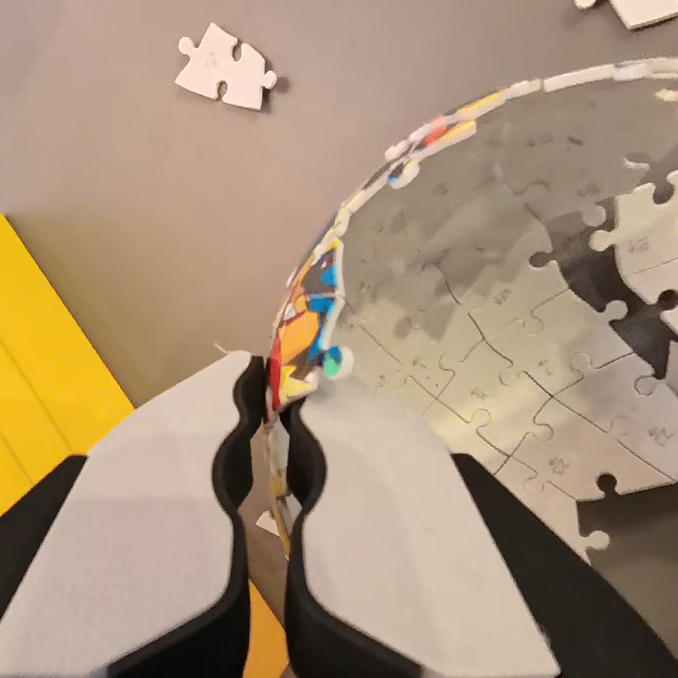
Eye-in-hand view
> How far away does point column 571, row 78 sit from the point where this was shot, in mm?
117
> What distance is point column 637, row 138 from the camera at, in mm?
144
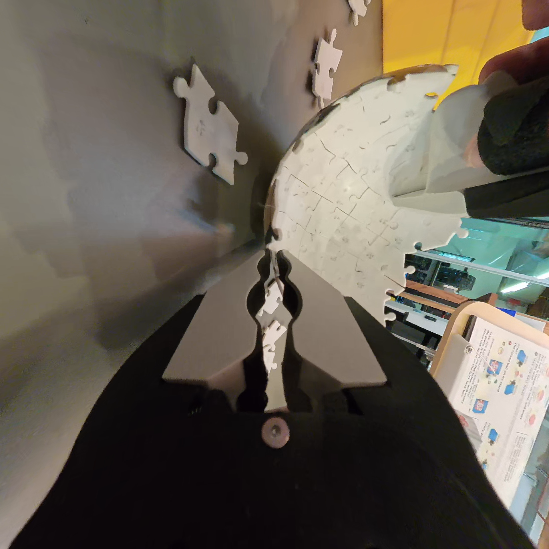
> How far away does point column 354, row 77 sit from the point where this was shot, in mm?
185
> What distance is point column 165, row 395 from the camera at, in mm?
60
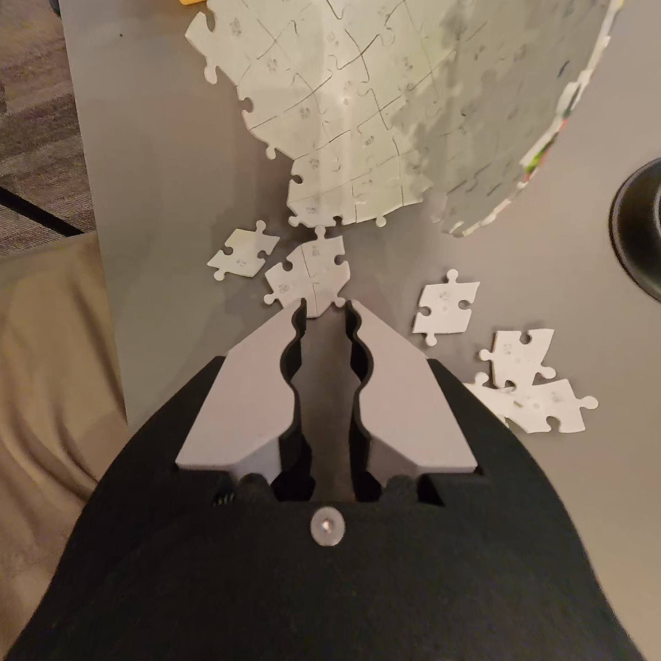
> How far away does point column 480, row 120 sit from the point where this was shot, in mm?
120
> What distance is point column 185, row 231 from the camera at, in mm?
169
